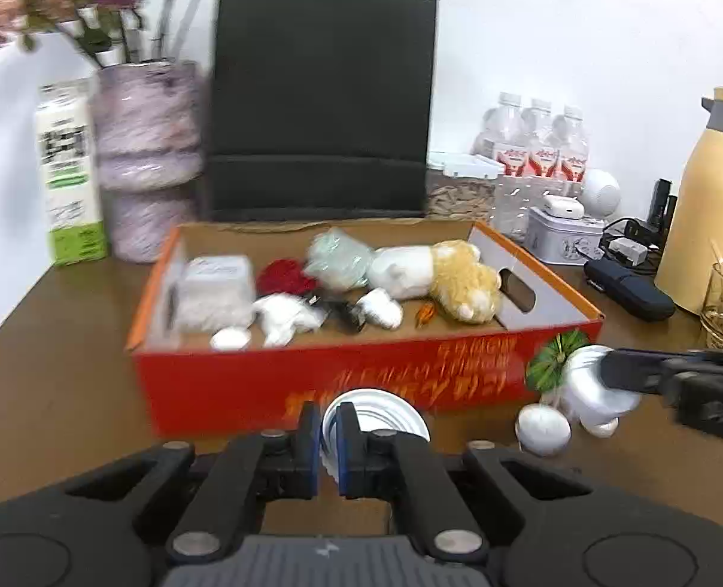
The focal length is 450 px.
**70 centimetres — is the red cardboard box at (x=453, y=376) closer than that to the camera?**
Yes.

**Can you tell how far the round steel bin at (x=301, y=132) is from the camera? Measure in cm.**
Round steel bin not visible.

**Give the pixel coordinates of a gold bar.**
Not in the image.

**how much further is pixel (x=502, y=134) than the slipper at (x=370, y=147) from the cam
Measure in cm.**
Not in the image.

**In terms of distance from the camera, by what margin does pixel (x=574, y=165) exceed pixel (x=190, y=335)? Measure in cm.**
27.1 centimetres.

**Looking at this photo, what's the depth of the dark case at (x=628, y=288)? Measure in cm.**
48.7 centimetres.

